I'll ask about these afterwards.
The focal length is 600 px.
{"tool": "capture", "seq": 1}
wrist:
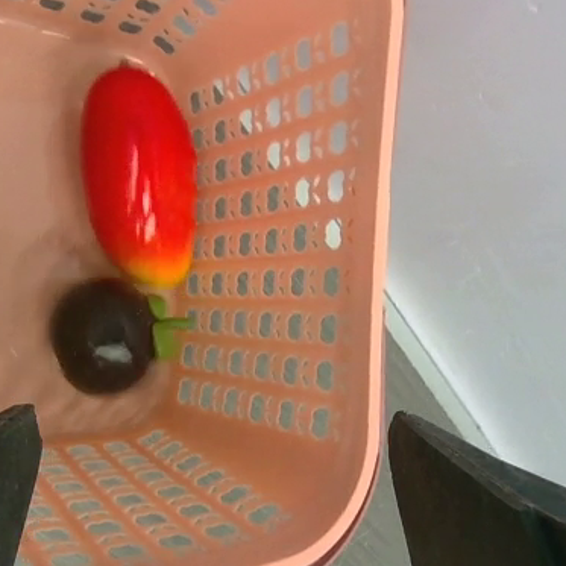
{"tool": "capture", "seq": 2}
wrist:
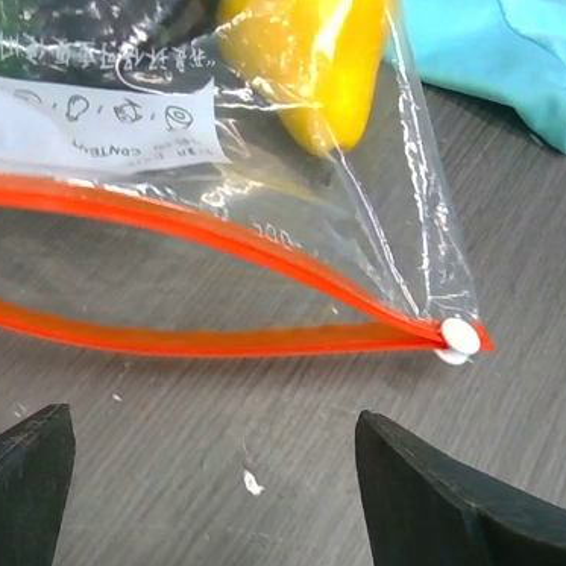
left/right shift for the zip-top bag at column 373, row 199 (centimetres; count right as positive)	7.0
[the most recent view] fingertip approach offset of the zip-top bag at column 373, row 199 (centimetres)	14.1
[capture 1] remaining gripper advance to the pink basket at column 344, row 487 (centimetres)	3.7
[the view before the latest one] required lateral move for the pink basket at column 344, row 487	right
